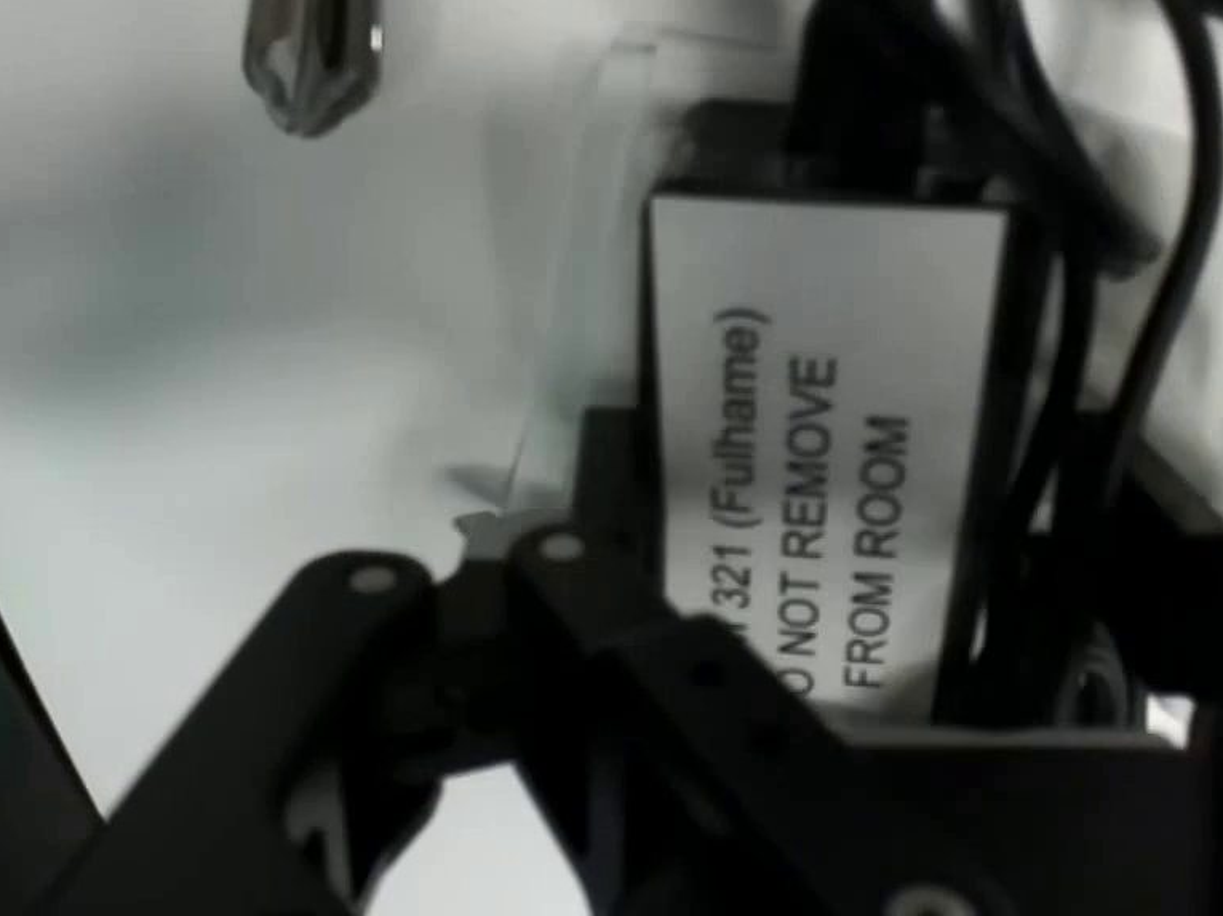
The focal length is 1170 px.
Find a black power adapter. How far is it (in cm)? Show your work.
Position in the image: (832, 326)
Edges: (643, 376), (1015, 448)
Apparent size = sqrt((1015 - 643)^2 + (448 - 376)^2) = 379 px
Real size: about 5.1 cm
Depth = focal length * real size / apparent size = 1170 * 5.1 / 379 = 15.7 cm
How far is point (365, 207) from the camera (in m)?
0.17
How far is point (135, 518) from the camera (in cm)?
20.0
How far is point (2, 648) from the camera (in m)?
0.22
